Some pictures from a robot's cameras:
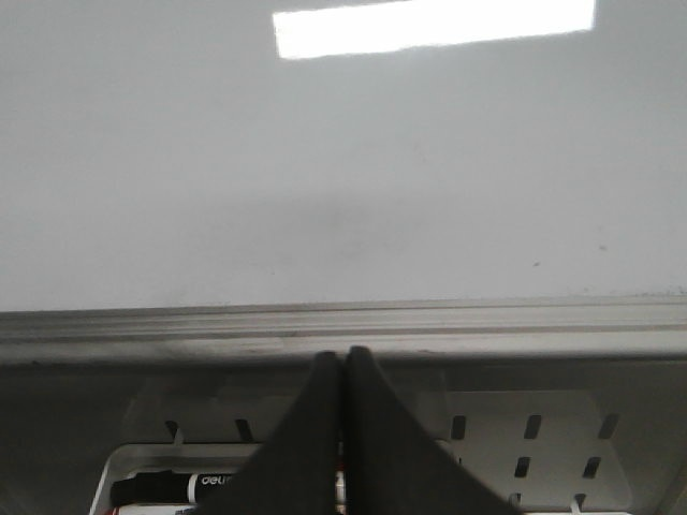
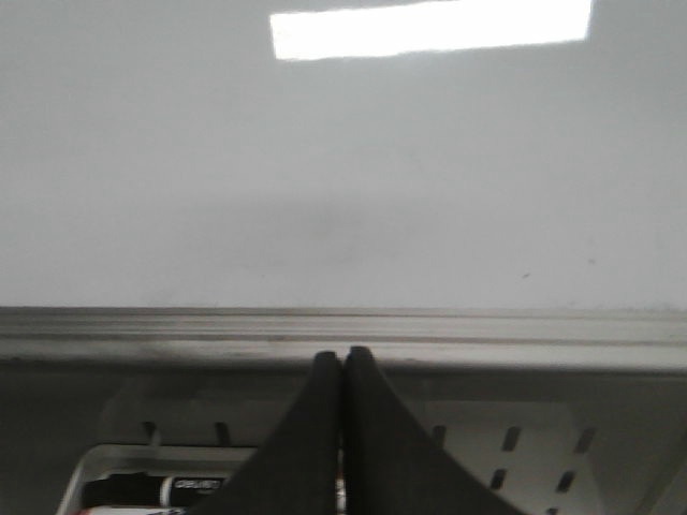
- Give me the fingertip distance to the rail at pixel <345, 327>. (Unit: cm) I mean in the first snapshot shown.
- 6.1 cm
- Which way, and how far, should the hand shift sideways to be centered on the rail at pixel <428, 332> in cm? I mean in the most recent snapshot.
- 2.8 cm right
